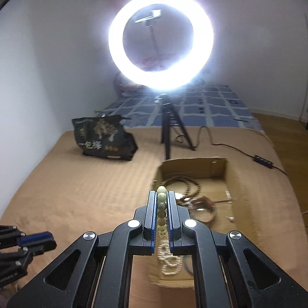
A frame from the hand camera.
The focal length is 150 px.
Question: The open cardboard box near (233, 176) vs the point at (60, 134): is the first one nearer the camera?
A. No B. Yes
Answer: B.

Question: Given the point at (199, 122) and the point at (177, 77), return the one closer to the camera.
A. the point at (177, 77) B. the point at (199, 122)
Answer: A.

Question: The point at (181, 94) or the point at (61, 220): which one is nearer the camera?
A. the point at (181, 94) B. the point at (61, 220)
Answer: B.

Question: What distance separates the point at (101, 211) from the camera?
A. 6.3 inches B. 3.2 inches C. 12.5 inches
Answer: C.

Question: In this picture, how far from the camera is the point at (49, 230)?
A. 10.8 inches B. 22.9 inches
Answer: A.

